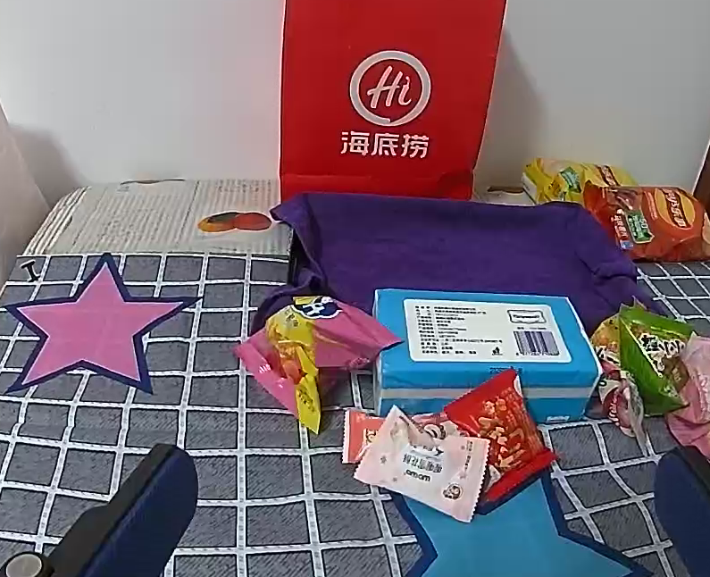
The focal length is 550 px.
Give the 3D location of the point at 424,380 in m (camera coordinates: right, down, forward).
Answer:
(0.045, 0.061, 0.355)

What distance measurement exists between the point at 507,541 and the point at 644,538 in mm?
93

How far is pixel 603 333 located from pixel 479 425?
0.526 feet

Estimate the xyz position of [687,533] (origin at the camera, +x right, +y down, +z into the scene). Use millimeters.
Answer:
(61, 47, 82)

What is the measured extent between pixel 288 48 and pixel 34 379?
38.8cm

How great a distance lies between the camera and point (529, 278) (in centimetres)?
54.5

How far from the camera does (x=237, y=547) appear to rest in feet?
0.947

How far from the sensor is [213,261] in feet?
1.740

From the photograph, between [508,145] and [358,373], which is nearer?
[358,373]

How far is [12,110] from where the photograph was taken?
0.600 meters

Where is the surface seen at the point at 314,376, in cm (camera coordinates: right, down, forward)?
(-2.8, 6.0, 37.1)

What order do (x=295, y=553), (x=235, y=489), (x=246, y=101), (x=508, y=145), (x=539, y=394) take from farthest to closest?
(x=508, y=145)
(x=246, y=101)
(x=539, y=394)
(x=235, y=489)
(x=295, y=553)

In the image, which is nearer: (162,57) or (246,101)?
(162,57)

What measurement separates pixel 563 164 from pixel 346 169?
11.74 inches

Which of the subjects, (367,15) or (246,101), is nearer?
(367,15)

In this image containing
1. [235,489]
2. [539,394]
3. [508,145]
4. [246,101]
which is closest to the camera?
[235,489]

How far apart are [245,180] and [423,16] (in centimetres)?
32.0

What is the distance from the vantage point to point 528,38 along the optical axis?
0.639 m

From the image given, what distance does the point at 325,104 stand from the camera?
0.558 m

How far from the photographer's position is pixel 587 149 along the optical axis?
0.748 metres

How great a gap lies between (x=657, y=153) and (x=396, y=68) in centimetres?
49.4

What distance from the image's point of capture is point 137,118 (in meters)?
0.642

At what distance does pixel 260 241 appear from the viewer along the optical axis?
576 mm
